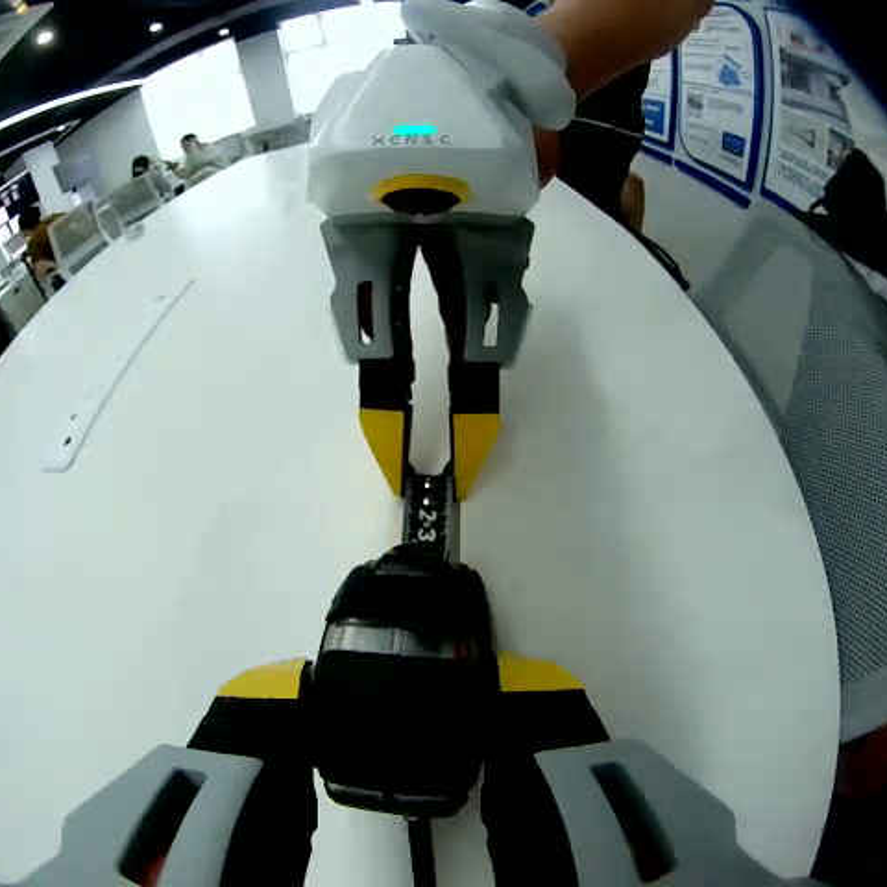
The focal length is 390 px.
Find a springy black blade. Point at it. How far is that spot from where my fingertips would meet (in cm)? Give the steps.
Where the fingertips would meet: pixel (424, 652), depth ≈ 11.6 cm
Springy black blade: pixel (431, 507), depth ≈ 19.1 cm
Forward = object depth - fingertip depth = 19.1 - 11.6 = 7.5 cm
Right of the fingertips ≈ 0.5 cm
Down from the fingertips ≈ -4.0 cm
Distance = sqrt(forward^2 + right^2 + down^2) = sqrt(7.5^2 + 0.5^2 + (-4.0)^2) = 8.5 cm
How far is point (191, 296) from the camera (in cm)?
37.5
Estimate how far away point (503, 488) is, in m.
0.200
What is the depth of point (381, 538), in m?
0.190
